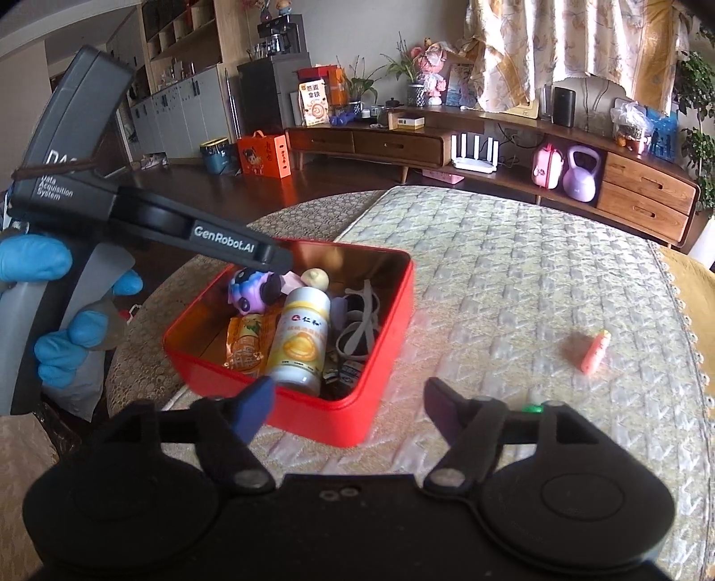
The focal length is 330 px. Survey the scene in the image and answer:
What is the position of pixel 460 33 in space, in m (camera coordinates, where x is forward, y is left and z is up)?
(1.320, -0.611, 1.512)

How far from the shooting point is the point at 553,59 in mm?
1048

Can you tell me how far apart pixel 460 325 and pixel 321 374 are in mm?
156

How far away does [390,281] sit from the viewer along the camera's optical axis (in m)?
0.350

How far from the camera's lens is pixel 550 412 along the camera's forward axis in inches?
3.01

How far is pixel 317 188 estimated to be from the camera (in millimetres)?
1964

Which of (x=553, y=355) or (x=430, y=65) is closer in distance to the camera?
(x=553, y=355)

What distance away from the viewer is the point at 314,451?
238mm

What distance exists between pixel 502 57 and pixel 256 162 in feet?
5.999

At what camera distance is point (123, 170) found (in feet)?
12.727

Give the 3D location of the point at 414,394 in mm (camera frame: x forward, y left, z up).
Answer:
(270, -53, -75)

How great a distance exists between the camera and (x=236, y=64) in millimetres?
2145

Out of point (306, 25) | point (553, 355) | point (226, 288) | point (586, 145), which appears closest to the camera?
point (553, 355)

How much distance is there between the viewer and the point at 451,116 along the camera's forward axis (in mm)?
1545

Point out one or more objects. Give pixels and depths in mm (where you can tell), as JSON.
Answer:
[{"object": "red tin", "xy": [384, 313]}, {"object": "mattress", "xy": [514, 277], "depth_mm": 377}]

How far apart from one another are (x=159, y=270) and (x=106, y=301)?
1.613 metres

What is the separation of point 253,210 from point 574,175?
5.744 ft

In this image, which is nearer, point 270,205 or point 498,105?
point 498,105
